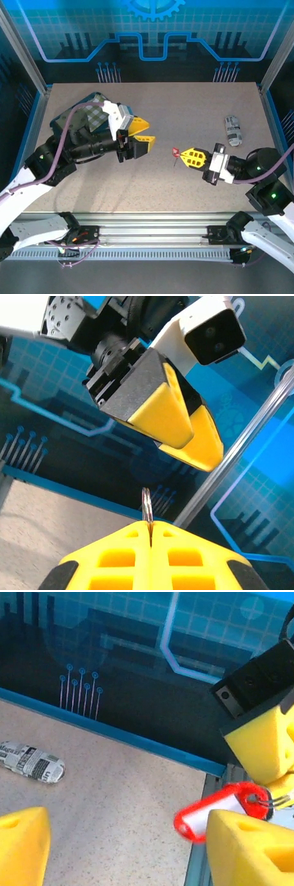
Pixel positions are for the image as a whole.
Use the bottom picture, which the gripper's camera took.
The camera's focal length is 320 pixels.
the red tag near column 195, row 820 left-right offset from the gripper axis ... right by 3.3 cm
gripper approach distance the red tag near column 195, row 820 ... 4.7 cm
